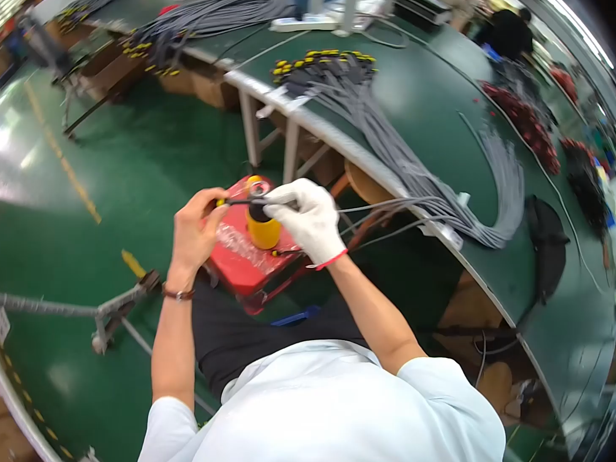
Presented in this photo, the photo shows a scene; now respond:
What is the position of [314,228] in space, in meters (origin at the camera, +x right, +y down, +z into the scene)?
(0.010, -0.003, 0.368)

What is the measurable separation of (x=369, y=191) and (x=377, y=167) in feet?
0.994

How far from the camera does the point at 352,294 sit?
389 mm

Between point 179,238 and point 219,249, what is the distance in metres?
0.337

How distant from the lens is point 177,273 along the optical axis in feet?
1.040

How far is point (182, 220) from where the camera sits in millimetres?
327

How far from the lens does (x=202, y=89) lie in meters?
1.157

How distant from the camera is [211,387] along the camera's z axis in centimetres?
46.7

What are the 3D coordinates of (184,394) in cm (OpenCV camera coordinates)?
(-17.1, 24.2, 29.3)

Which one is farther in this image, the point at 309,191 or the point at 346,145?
the point at 346,145

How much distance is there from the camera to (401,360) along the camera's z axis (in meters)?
0.328

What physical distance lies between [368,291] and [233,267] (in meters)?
0.388

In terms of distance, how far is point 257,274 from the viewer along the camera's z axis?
0.655 m

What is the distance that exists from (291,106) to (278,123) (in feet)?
2.264

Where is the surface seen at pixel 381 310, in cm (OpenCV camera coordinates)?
(11.5, 11.9, 37.2)

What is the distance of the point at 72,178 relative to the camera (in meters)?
0.998

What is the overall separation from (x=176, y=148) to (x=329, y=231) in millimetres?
1133

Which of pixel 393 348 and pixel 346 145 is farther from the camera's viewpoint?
pixel 346 145

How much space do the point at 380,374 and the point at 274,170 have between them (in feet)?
4.020

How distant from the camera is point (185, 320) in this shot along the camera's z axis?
12.93 inches
